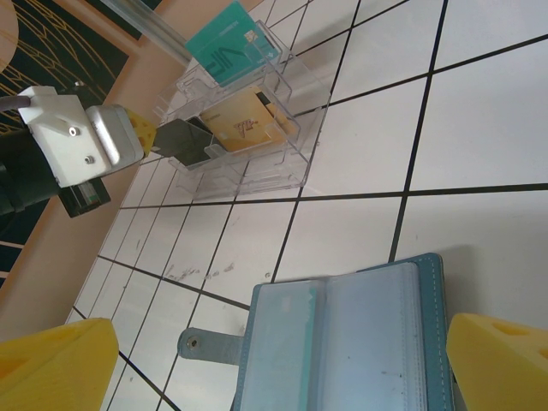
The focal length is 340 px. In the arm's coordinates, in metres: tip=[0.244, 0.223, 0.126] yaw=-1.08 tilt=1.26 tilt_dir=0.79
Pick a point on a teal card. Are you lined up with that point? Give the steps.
Teal card: at (221, 46)
Where the gripper would land if it went straight down: (434, 385)
Gap right in the image ≈ -0.067 m
Gap up in the image ≈ 0.271 m
Image right, in the arm's axes = (cos(yaw), sin(yaw)) = (cos(-1.08), sin(-1.08)) = (0.471, -0.882)
Image up, in the arm's axes = (-sin(yaw), cos(yaw)) = (0.882, 0.471)
Move = gap right × image right + gap up × image up = -0.067 × (0.471, -0.882) + 0.271 × (0.882, 0.471) = (0.207, 0.187) m
New position = tip + move = (0.244, 0.223) + (0.207, 0.187) = (0.451, 0.410) m
Length of the move = √(0.207² + 0.187²) = 0.279 m
Lined up (within 0.02 m)? 0.279 ≥ 0.02, so no
